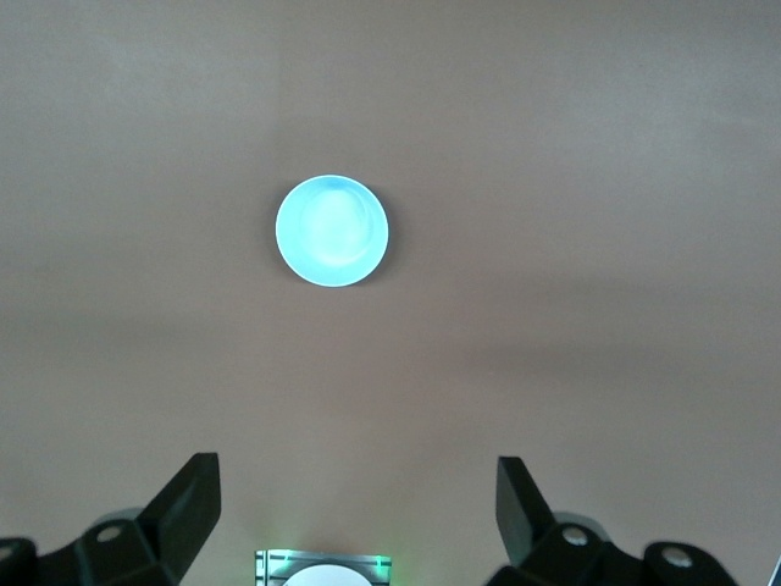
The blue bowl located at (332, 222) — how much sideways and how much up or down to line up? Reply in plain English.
It needs 0.055 meters to the left and 0.098 meters up.

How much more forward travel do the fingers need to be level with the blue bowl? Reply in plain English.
0.391 meters.

